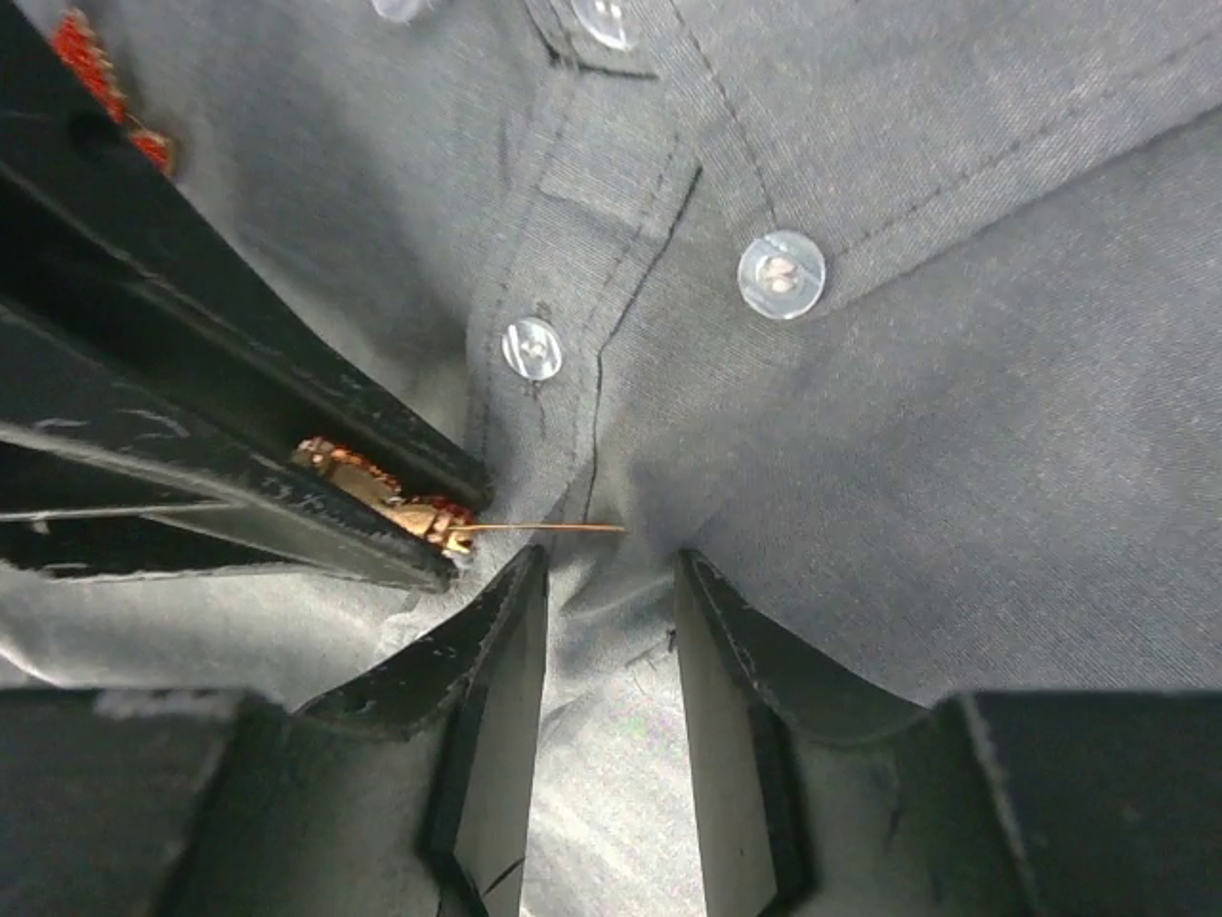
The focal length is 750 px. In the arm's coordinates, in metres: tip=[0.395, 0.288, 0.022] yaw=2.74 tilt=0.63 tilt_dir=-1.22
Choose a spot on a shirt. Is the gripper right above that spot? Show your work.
Shirt: pixel (951, 472)
Where the gripper would land: (609, 564)
Gap right in the picture ≈ 0.058 m
Gap up in the picture ≈ 0.031 m
Picture right, in the arm's axes = (cos(yaw), sin(yaw)) = (cos(2.74), sin(2.74)) = (-0.920, 0.391)
Picture up, in the arm's axes = (-sin(yaw), cos(yaw)) = (-0.391, -0.920)
Move = gap right · picture right + gap up · picture up = 0.058 · (-0.920, 0.391) + 0.031 · (-0.391, -0.920) = (-0.065, -0.006) m
New position = tip + move = (0.395, 0.288) + (-0.065, -0.006) = (0.330, 0.282) m
Distance to move = √((-0.065)² + (-0.006)²) = 0.065 m
Lined up (within 0.02 m)? 0.065 ≥ 0.02, so no
